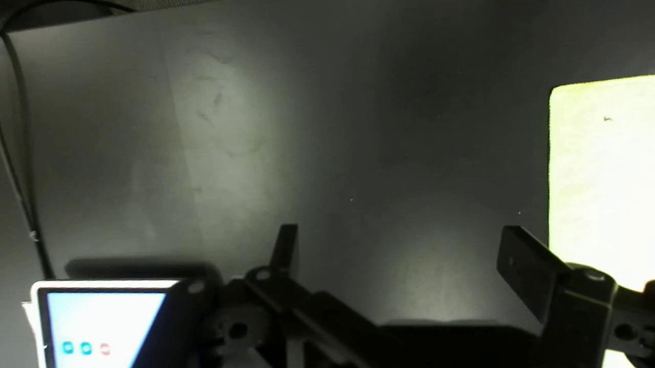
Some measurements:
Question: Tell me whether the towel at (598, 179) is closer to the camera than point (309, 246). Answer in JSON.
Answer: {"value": true}

